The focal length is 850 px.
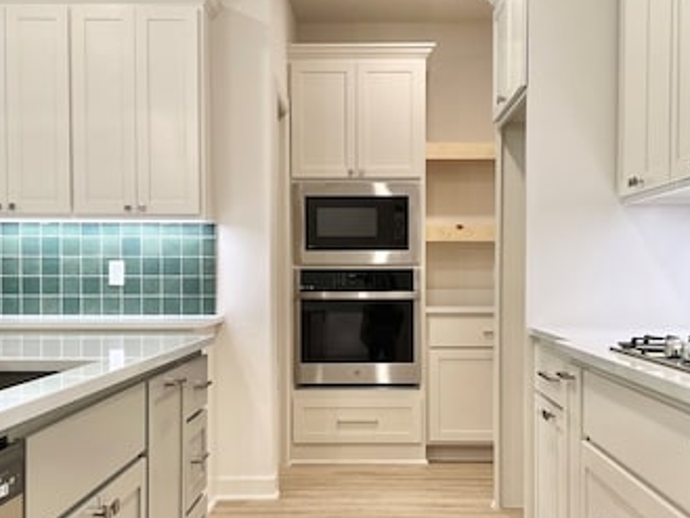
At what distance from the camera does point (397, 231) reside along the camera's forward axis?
5.09m

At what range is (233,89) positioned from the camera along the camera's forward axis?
4.41 metres

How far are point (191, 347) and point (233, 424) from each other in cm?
192

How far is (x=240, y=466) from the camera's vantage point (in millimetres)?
4336

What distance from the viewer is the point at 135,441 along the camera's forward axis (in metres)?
2.02

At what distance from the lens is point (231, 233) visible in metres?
4.39

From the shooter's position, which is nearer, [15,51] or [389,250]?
[15,51]

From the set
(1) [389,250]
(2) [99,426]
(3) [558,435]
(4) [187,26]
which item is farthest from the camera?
(1) [389,250]

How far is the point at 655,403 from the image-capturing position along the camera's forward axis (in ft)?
5.44

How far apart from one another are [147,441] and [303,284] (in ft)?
9.82

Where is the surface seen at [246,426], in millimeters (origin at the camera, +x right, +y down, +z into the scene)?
(-504, 864, 4335)

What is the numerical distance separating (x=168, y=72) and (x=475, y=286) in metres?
2.66

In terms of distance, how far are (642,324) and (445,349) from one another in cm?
217

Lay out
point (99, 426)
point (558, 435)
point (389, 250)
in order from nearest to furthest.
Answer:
point (99, 426)
point (558, 435)
point (389, 250)

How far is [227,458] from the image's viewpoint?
4.33 m

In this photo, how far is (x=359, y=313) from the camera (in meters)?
5.07

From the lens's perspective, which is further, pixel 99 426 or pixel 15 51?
pixel 15 51

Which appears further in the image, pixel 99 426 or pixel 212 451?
pixel 212 451

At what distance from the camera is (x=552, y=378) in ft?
8.95

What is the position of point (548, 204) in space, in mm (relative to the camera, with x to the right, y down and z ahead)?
(764, -203, 3172)

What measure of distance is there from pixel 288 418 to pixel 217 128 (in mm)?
1763

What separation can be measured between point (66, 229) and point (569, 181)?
2611mm

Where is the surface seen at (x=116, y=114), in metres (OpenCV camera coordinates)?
(-1.09, -0.68, 4.13)
